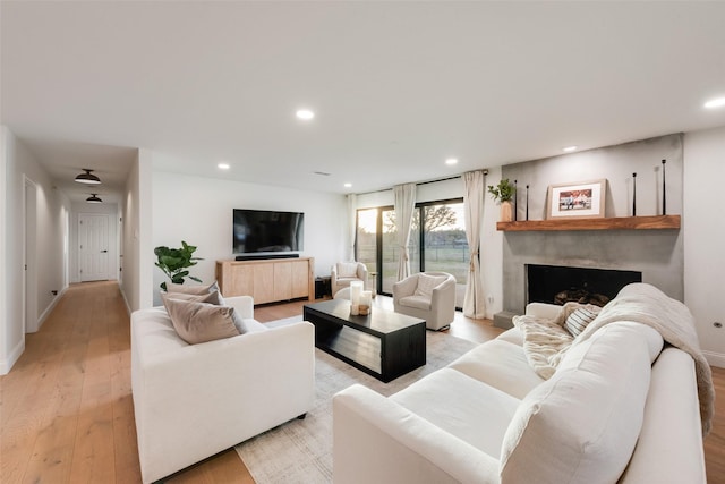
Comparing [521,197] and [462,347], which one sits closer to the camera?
[462,347]

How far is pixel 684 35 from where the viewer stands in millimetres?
1579

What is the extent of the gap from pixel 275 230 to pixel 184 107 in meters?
3.60

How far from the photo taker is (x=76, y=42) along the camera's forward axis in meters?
1.63

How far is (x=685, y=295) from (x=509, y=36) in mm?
3346

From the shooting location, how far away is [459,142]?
332 centimetres

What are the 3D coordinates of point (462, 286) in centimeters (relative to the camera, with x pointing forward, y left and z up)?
(507, -171, -75)

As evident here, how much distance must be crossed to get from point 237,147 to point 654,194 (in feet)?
15.4

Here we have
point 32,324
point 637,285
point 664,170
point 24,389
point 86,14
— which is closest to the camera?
point 86,14

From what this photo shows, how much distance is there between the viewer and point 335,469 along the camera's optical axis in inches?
48.4

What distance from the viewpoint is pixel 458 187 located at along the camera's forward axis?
510 centimetres

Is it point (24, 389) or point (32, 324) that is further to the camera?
point (32, 324)

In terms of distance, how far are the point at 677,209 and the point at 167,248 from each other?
6.29 meters

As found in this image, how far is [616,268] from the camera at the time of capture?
3426mm

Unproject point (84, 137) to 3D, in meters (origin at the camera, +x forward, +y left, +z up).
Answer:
(3.17, 2.97, 1.11)

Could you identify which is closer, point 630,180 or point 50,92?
point 50,92

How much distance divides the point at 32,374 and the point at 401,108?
4075 millimetres

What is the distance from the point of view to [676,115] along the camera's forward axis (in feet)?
8.45

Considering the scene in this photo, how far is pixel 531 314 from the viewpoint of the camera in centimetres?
262

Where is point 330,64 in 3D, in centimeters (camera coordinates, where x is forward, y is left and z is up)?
(185, 20, 111)

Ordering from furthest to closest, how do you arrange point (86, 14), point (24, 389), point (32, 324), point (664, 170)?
point (32, 324) > point (664, 170) > point (24, 389) > point (86, 14)

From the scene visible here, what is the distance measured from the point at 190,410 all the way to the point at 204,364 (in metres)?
0.24

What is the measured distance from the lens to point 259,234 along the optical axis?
5719 mm
